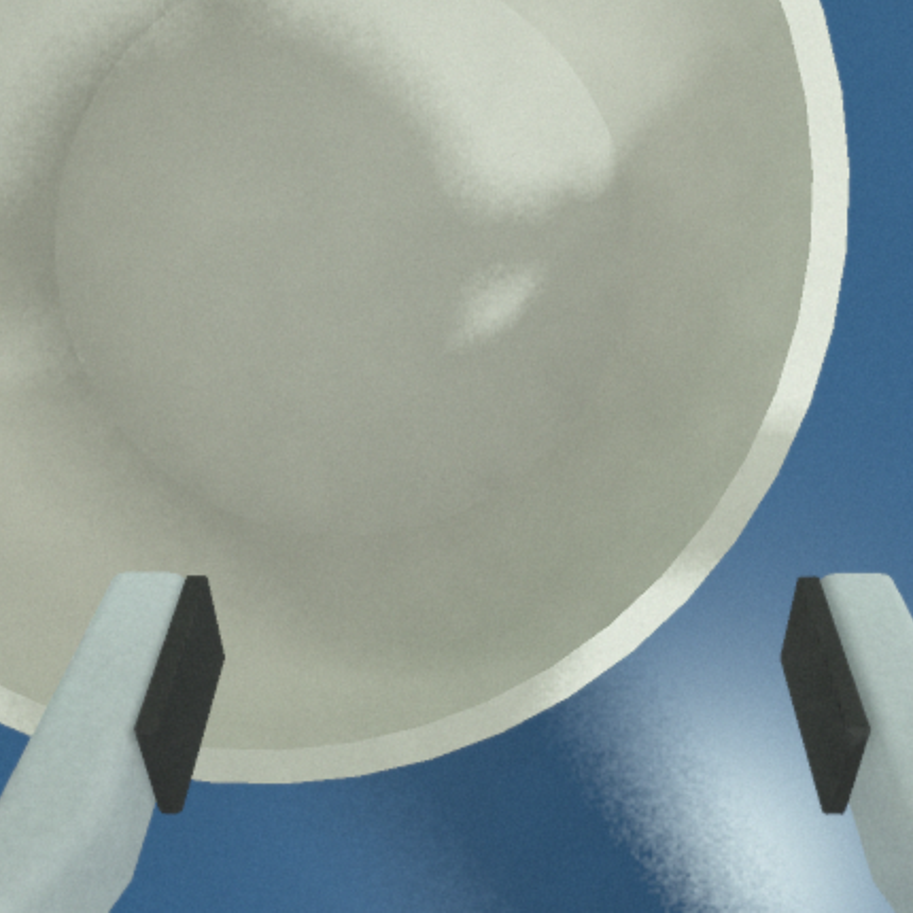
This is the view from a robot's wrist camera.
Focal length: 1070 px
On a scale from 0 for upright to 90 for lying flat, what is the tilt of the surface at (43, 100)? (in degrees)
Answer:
30
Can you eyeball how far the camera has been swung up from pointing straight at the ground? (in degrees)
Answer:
7
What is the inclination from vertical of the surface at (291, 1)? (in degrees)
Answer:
90
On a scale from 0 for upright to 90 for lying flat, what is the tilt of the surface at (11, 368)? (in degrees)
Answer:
23
